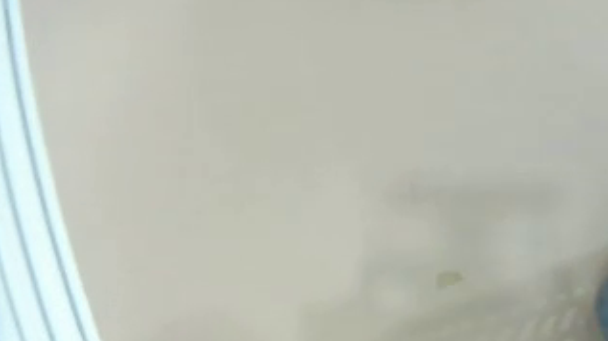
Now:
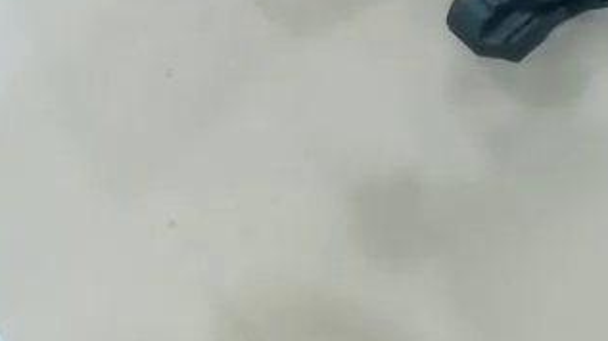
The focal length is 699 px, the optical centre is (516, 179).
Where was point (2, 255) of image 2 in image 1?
out of view
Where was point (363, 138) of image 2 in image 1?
out of view
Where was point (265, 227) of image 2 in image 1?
out of view
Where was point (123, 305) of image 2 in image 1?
out of view
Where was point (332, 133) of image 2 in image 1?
out of view
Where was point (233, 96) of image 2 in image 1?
out of view
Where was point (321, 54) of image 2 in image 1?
out of view
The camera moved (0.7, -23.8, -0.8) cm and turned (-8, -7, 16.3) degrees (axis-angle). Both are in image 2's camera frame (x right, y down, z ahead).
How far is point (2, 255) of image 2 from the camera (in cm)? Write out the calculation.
Same point in image 1: out of view, so can't triangulate
Depth ≈ 34.5 cm
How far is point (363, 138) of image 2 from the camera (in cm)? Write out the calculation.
Same point in image 1: out of view, so can't triangulate
Depth ≈ 33.9 cm
